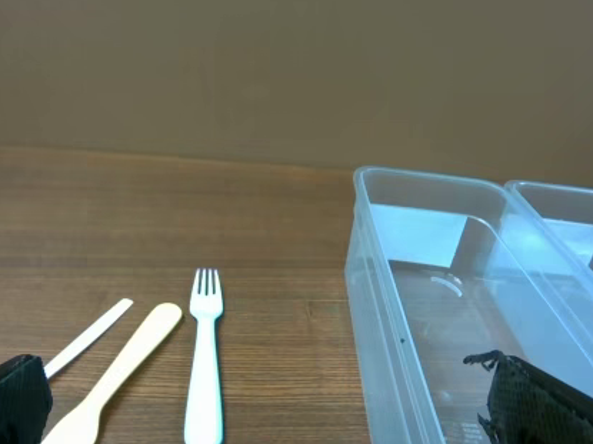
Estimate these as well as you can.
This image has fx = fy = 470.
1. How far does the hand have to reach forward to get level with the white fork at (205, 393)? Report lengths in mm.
141
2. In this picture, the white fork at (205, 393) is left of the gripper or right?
left
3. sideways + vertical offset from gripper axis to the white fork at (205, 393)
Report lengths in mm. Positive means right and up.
(-41, -157)
